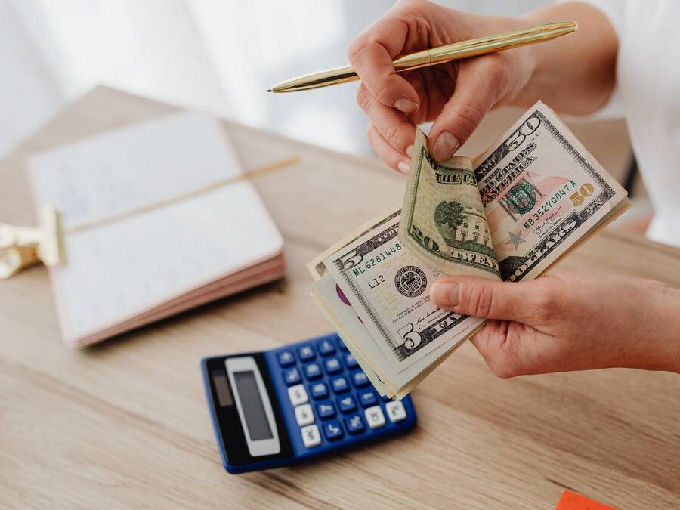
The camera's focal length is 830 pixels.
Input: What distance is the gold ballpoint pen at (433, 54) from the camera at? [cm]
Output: 42.2 cm, roughly.
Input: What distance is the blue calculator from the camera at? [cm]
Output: 42.1 cm, roughly.
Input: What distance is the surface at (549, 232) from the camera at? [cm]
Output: 41.3 cm, roughly.
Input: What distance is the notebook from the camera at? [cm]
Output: 50.6 cm, roughly.
